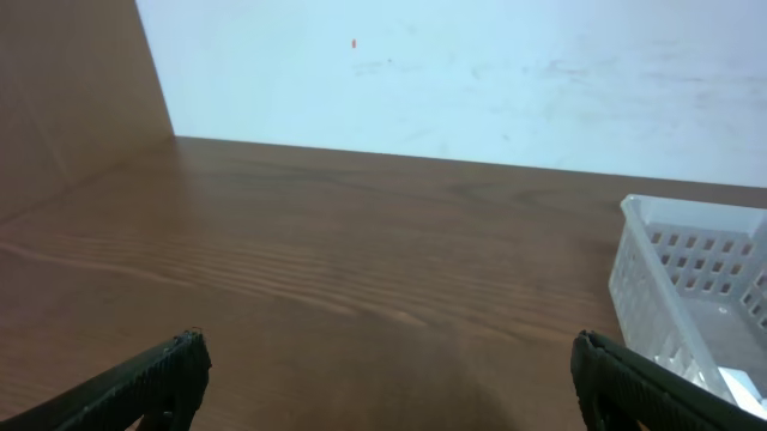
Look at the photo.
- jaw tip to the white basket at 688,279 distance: 37.2cm
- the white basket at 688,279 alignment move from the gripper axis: right by 27.2cm; down by 13.2cm
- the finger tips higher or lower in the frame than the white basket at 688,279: lower
